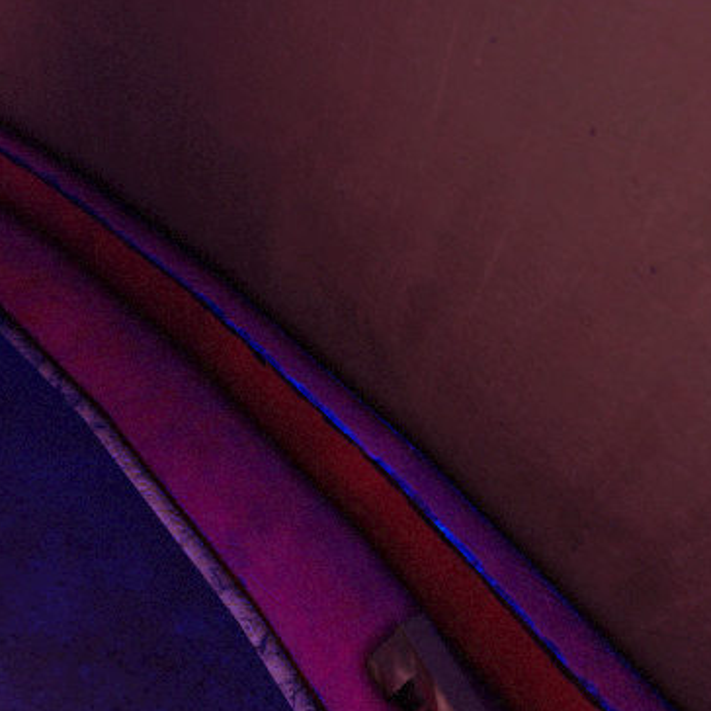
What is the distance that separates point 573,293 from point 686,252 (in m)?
0.93

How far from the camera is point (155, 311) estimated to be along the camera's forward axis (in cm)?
963

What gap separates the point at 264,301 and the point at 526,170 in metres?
4.27

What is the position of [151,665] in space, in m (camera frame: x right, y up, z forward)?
(-2.17, -3.23, 6.47)

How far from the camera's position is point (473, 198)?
19.3 ft

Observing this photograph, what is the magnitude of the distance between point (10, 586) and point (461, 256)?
5985 mm

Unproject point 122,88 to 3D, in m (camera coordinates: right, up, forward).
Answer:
(-3.46, 3.95, 8.63)

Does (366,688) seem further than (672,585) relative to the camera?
Yes

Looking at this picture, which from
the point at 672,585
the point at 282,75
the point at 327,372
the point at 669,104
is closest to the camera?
the point at 669,104

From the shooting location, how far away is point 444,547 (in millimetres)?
6992

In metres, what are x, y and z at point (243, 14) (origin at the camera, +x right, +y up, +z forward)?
(-1.30, 3.89, 6.81)

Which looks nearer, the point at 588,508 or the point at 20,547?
the point at 588,508

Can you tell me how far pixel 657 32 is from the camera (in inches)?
175

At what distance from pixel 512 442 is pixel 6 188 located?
9.92 m

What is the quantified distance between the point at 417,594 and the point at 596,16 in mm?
6104

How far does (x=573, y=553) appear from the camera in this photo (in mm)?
6499

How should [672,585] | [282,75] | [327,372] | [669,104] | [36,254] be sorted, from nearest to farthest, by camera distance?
[669,104] → [672,585] → [282,75] → [327,372] → [36,254]

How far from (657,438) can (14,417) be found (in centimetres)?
756

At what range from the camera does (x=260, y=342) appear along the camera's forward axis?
8336 millimetres

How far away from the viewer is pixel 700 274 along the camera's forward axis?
4.80 meters

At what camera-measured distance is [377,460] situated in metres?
7.42

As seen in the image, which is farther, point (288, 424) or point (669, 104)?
point (288, 424)

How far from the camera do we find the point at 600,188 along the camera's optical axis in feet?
16.7
